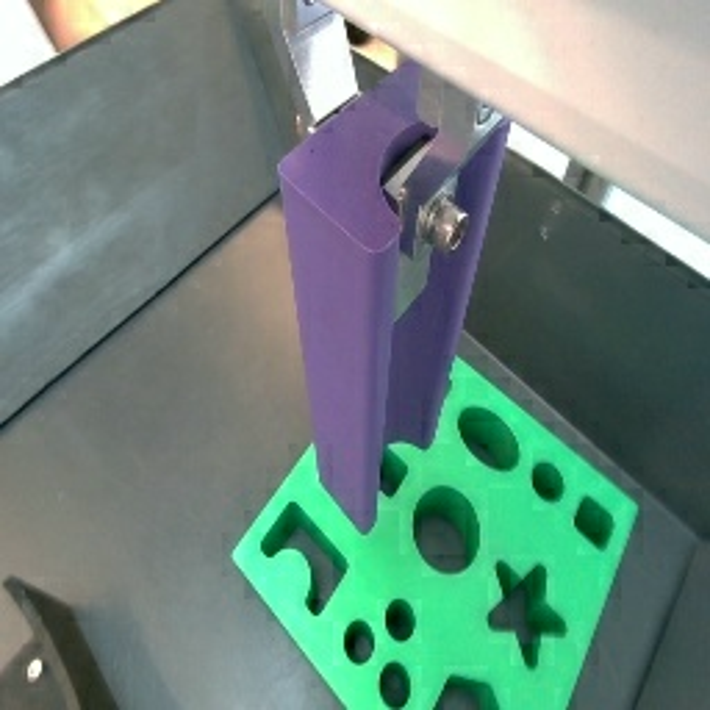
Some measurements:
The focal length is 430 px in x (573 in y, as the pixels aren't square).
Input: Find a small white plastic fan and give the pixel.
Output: not in the image
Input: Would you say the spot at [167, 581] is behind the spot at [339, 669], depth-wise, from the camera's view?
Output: yes
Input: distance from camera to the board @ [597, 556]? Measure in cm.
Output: 32.8
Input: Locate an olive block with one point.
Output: olive block not visible
